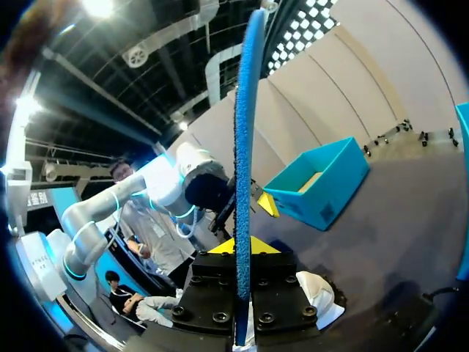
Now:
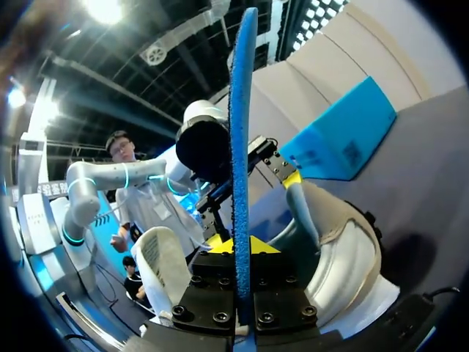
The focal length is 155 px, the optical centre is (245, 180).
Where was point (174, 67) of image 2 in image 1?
[153, 70]
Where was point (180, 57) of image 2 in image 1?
[160, 61]
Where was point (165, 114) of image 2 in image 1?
[140, 118]
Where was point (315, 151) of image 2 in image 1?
[297, 205]
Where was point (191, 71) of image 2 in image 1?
[169, 76]
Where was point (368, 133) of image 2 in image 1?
[341, 193]
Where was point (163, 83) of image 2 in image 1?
[141, 86]
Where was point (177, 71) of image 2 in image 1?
[155, 75]
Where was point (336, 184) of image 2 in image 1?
[312, 231]
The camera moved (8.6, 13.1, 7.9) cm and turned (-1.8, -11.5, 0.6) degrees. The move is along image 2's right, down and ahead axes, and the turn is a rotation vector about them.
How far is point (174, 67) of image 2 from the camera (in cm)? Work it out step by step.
Same point in image 1: (153, 70)
Lens distortion: too large to triangulate
Estimated depth ≈ 352.2 cm
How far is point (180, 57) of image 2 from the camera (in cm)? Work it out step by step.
Same point in image 1: (160, 61)
Lens distortion: too large to triangulate
Estimated depth ≈ 333.0 cm
